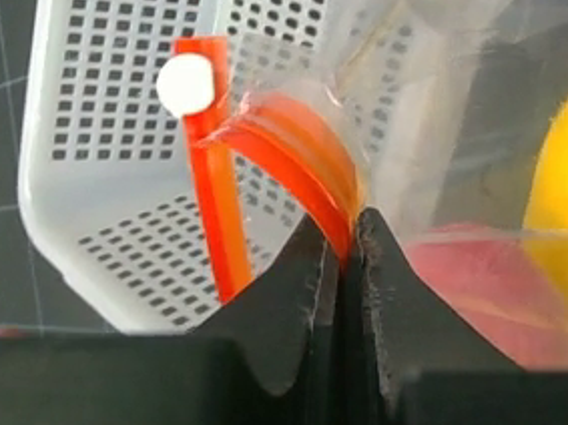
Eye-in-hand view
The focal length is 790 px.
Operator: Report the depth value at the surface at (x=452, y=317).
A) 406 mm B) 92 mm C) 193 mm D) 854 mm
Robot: B)
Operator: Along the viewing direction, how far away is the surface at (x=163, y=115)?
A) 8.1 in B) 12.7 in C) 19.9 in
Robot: C)
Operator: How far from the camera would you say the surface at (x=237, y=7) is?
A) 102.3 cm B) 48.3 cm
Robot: B)
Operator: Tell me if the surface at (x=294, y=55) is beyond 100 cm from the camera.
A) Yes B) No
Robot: B)
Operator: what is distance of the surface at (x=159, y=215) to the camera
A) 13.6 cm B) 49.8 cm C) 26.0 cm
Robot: B)
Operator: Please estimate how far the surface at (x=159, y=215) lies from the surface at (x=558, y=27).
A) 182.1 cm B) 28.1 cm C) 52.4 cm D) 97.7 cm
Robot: B)
